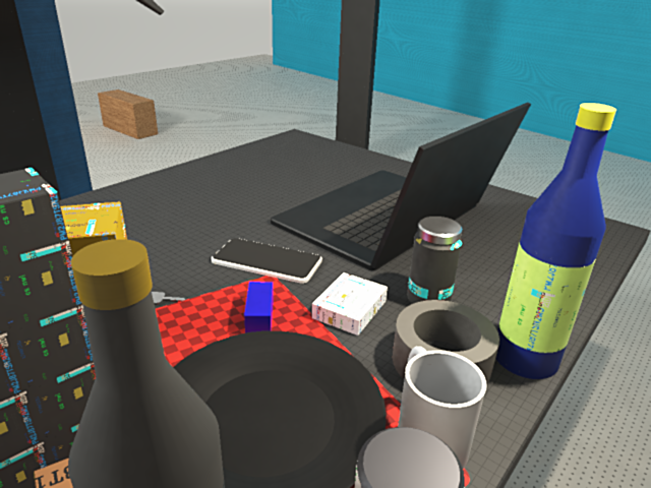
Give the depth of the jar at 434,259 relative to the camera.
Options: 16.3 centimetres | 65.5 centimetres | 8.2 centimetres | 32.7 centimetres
65.5 centimetres
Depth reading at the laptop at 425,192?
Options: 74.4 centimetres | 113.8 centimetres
74.4 centimetres
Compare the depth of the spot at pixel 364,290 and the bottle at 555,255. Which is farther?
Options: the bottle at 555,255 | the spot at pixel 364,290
the spot at pixel 364,290
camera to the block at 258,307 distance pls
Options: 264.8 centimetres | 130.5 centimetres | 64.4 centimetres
64.4 centimetres
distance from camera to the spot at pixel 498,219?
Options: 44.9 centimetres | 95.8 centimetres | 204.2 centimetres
95.8 centimetres
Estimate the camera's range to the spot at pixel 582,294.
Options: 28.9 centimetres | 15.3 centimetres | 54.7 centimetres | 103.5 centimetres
54.7 centimetres
